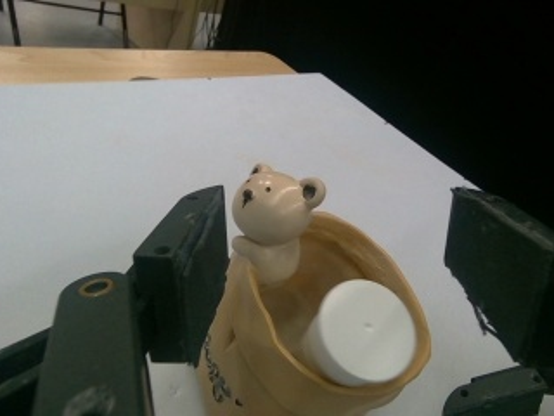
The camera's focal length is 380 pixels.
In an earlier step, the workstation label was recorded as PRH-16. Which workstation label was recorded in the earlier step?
PRH-16
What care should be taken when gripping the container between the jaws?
Grip gently and keep it upright.
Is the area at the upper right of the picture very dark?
Yes, it is nearly black.
the white cylinder at (362, 333), width
Round it. Write numbers in words.
one inch
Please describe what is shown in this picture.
A tan container with a small bear figure on its rim holds a white cylindrical object and stands on a white surface between two dark gripper jaws.
